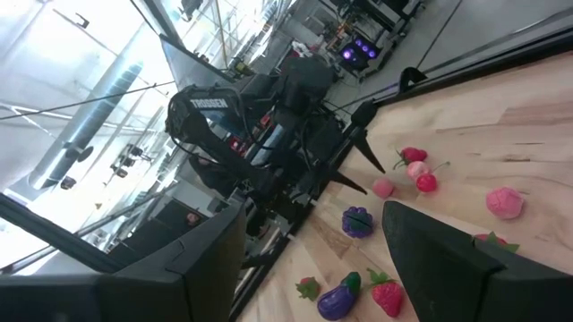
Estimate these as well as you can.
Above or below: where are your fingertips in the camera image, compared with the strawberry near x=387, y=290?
above
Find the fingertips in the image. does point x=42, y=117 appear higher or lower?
higher
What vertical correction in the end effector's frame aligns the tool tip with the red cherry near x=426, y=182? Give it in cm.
10.1 centimetres down
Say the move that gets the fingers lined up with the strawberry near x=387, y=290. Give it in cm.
9.6 centimetres right, then 18.3 centimetres down
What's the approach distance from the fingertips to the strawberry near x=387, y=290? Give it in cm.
around 14.8 centimetres
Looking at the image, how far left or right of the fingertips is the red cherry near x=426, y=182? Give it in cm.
16.9 centimetres right
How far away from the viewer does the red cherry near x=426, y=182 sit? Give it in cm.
around 37.7 centimetres
